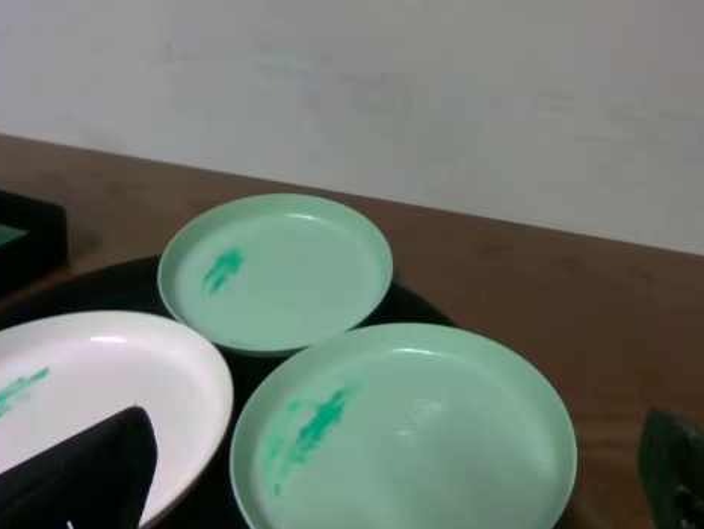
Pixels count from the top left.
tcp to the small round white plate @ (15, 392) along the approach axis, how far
Around 0.163 m.
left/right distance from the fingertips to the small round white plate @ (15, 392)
Left: 0.226 m.
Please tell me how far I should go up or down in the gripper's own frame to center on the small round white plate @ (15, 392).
Down: 0.118 m.
